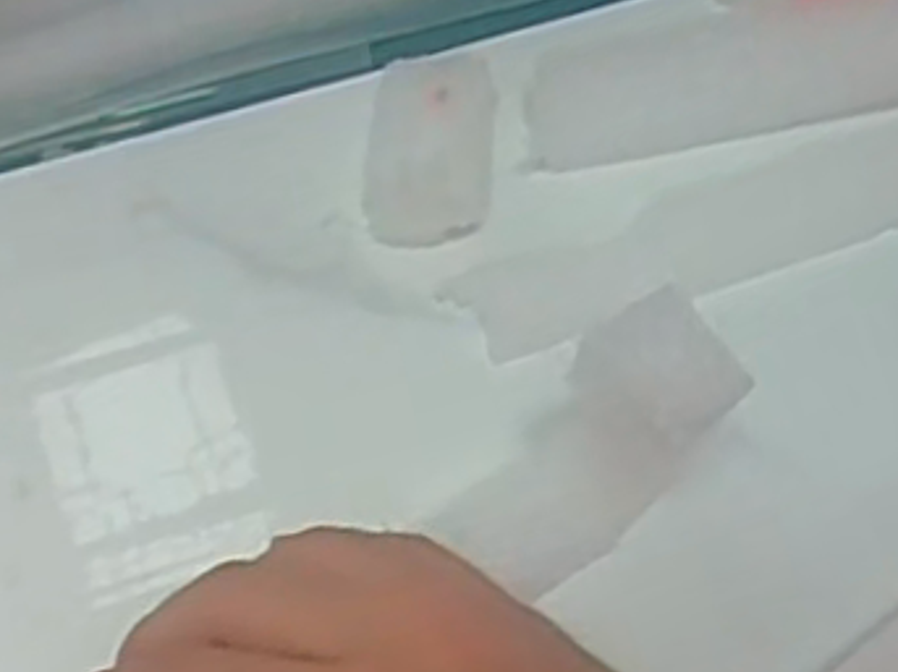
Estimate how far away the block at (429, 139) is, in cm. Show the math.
Opposite edges: (436, 57), (422, 246)
Physical size: about 5.1 cm
Apparent size = sqrt((436 - 422)^2 + (246 - 57)^2) = 190 px
Focal length: about 1590 px
Depth = focal length * physical size / apparent size = 1590 * 5.1 / 190 = 42.7 cm
